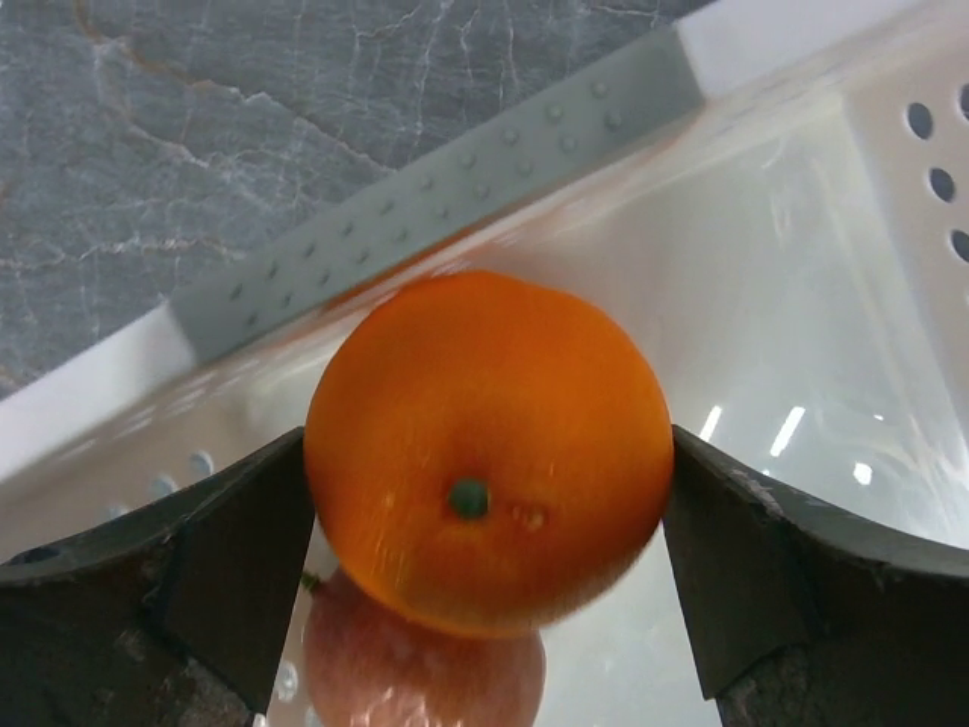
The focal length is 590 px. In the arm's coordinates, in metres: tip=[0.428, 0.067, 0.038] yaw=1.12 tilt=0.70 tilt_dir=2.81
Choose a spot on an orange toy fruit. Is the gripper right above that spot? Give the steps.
Orange toy fruit: pixel (489, 432)
Spot straight below the gripper: (484, 438)
Offset right in the picture ≈ 0.006 m
Offset up in the picture ≈ 0.016 m
Picture right, in the arm's axes = (cos(yaw), sin(yaw)) = (cos(1.12), sin(1.12)) = (0.436, 0.900)
Picture up, in the arm's axes = (-sin(yaw), cos(yaw)) = (-0.900, 0.436)
Move = offset right × picture right + offset up × picture up = 0.006 × (0.436, 0.900) + 0.016 × (-0.900, 0.436) = (-0.012, 0.012) m
Target = tip + move = (0.428, 0.067) + (-0.012, 0.012) = (0.416, 0.079) m
Distance to move = √((-0.012)² + 0.012²) = 0.017 m
Lined up (within 0.02 m)? 0.017 < 0.02, so yes
